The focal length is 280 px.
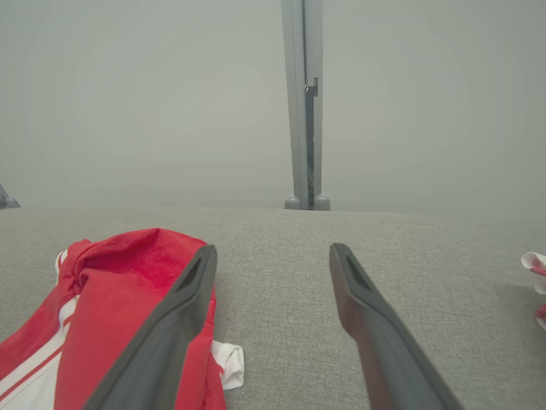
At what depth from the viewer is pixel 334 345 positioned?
0.665 ft

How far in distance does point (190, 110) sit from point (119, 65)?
0.18 m

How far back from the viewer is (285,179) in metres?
0.70

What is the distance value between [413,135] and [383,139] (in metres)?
0.06

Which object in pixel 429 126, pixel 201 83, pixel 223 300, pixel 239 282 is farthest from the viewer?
pixel 201 83

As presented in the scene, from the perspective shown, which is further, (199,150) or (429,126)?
(199,150)

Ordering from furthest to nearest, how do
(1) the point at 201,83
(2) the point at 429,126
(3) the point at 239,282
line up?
(1) the point at 201,83
(2) the point at 429,126
(3) the point at 239,282

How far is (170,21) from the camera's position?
0.58 metres

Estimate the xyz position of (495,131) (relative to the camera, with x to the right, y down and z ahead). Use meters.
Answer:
(0.433, -0.142, 0.554)

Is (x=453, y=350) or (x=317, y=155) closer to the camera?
(x=453, y=350)

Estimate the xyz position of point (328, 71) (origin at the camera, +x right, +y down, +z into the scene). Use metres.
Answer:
(0.108, -0.261, 0.573)

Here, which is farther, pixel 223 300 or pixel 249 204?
pixel 249 204

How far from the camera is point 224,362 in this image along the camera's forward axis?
7.36 inches

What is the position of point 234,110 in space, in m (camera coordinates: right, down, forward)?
(-0.087, -0.209, 0.643)

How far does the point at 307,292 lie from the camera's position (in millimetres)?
251

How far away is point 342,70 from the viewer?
567 mm

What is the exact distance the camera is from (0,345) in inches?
7.69

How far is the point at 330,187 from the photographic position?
69.4cm

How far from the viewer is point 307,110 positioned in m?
0.62

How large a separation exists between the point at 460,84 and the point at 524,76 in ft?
0.34

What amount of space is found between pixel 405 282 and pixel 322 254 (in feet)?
0.28

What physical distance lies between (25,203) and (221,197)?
2.351ft

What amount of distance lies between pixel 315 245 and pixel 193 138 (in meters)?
0.49
